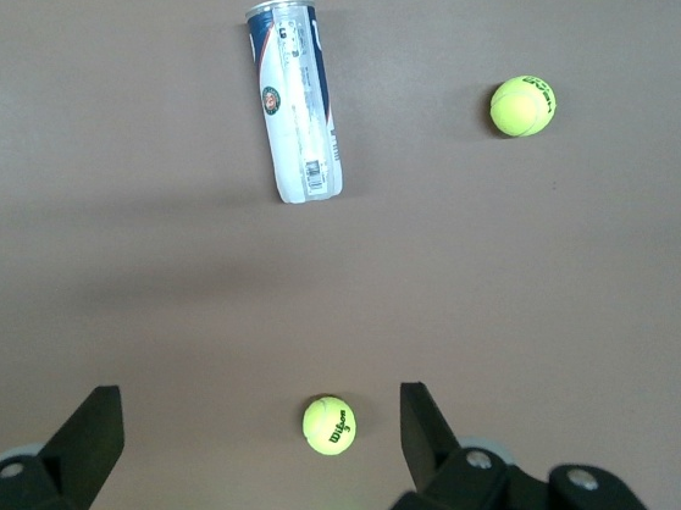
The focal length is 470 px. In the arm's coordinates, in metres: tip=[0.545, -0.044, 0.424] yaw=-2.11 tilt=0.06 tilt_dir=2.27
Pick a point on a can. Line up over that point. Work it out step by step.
Can: at (283, 25)
Going straight down, the gripper lands at: (287, 208)
Error right in the image ≈ 0.001 m
Error up in the image ≈ 0.200 m
Image right, in the arm's axes = (cos(yaw), sin(yaw)) = (cos(-2.11), sin(-2.11)) = (-0.513, -0.858)
Image up, in the arm's axes = (-sin(yaw), cos(yaw)) = (0.858, -0.513)
Move = error right × image right + error up × image up = 0.001 × (-0.513, -0.858) + 0.200 × (0.858, -0.513) = (0.171, -0.103) m
Goal = tip + move = (0.545, -0.044) + (0.171, -0.103) = (0.716, -0.147) m
Distance to move = √(0.171² + (-0.103)²) = 0.200 m
Lined up already (within 0.02 m)? 0.200 ≥ 0.02, so no
